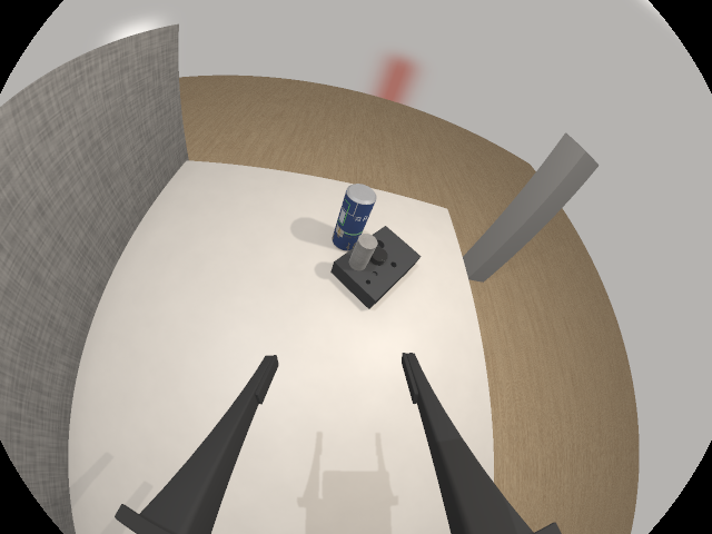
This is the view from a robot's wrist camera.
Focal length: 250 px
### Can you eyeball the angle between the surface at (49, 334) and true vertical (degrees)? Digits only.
0

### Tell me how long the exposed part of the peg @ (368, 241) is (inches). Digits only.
2.5

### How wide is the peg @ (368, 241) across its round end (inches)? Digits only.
1.3

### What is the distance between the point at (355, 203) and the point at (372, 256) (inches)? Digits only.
4.1

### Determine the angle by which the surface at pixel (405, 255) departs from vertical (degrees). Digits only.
90

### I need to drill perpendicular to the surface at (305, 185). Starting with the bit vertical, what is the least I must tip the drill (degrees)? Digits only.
0

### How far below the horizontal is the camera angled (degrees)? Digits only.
53

